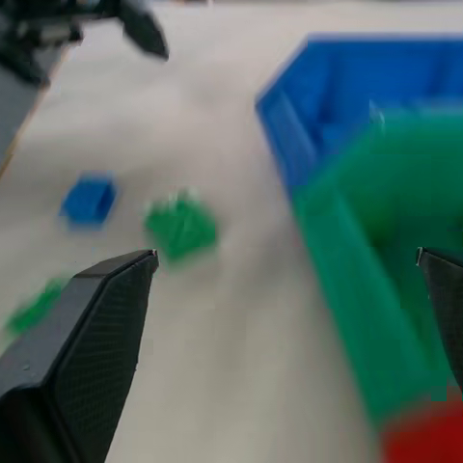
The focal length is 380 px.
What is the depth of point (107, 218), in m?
0.24
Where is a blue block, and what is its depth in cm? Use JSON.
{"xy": [87, 204], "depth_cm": 22.8}
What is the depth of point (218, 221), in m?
0.26
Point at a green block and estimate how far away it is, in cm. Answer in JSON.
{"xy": [181, 226], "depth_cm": 21.9}
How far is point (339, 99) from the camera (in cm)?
29.3
